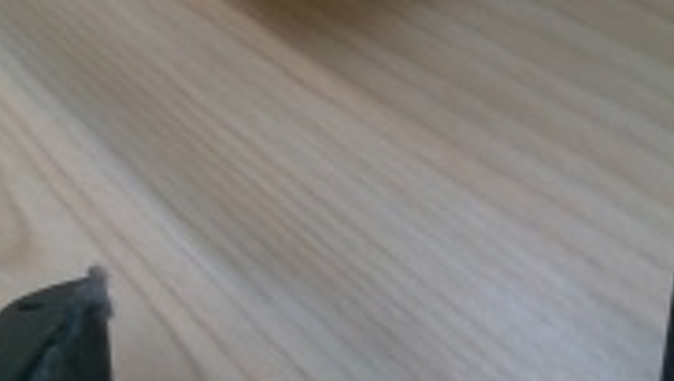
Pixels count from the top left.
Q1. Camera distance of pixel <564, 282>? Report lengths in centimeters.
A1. Approx. 12.5 cm.

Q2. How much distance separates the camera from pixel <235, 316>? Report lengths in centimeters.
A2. Approx. 11.8 cm.

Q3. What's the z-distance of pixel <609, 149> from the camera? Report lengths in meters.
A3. Approx. 0.141 m.

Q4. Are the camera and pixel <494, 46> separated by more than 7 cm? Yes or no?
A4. Yes.

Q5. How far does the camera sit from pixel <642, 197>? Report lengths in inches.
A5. Approx. 5.4 in.

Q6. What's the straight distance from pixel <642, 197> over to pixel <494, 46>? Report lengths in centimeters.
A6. Approx. 4.0 cm.

